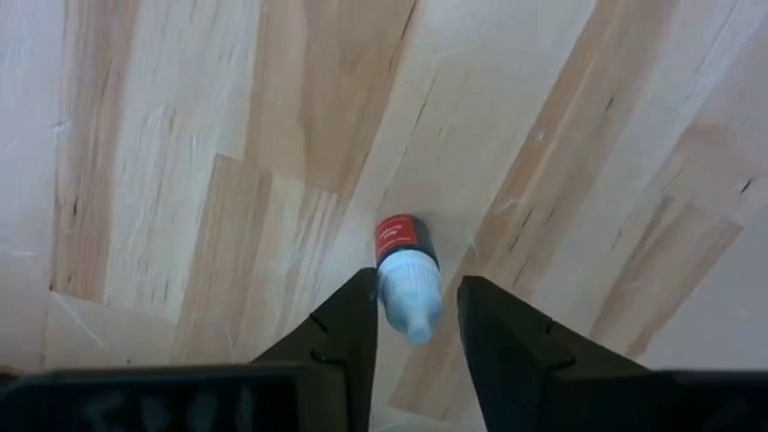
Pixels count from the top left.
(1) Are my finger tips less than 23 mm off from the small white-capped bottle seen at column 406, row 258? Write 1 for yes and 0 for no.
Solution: 1
